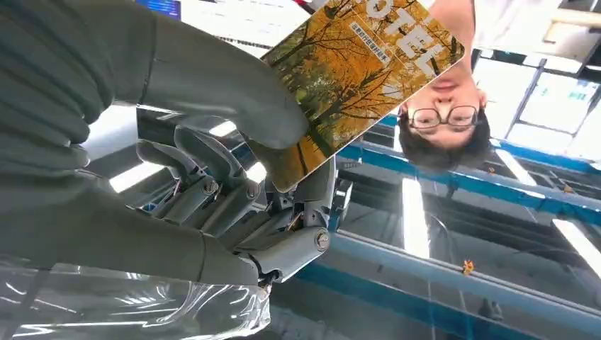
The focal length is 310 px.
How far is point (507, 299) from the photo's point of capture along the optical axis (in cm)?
228.8

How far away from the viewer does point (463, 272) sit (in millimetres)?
2368

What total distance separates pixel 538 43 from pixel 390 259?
2.183m

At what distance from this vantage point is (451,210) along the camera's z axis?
367.5cm

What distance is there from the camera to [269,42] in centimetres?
709.0

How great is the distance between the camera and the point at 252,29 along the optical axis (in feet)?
23.131

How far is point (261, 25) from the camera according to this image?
6.963 m

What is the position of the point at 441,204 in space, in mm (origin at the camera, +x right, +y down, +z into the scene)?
(1724, 388, 3727)

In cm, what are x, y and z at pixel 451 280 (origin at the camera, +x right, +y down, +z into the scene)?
(118.0, 84.4, 238.8)

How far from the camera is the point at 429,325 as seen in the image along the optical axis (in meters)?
2.403

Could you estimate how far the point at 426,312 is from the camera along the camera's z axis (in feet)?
7.809
